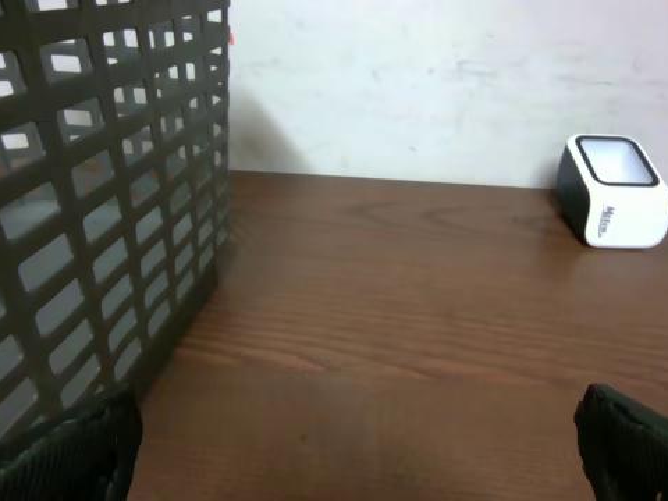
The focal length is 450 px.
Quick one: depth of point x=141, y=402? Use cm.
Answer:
The depth is 29.8 centimetres.
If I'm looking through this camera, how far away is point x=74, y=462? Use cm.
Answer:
The camera is 7.6 centimetres from point x=74, y=462.
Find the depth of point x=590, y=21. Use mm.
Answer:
477 millimetres, roughly.
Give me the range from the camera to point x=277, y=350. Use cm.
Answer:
Looks like 34.0 centimetres.
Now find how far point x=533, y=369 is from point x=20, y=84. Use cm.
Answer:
roughly 33.5 centimetres
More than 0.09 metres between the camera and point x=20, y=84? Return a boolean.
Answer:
True
